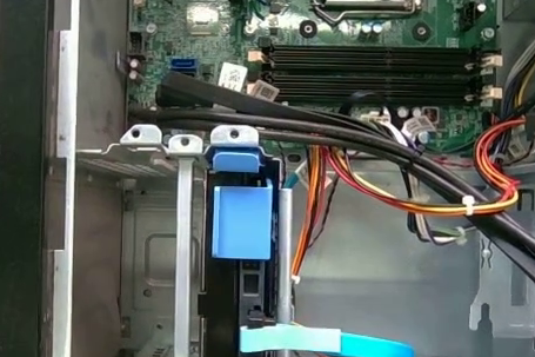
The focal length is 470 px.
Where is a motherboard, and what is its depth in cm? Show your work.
Position in the image: (367, 14)
Edges: (131, 31), (497, 35)
Size in pixels = √((497 - 131)² + (35 - 31)²) = 366 px
Real size ≈ 24.2 cm
Depth = focal length × real size / size in pixels = 470 × 24.2 / 366 = 31.1 cm
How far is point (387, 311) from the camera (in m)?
0.319
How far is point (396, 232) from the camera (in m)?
0.322
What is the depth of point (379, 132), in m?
0.251
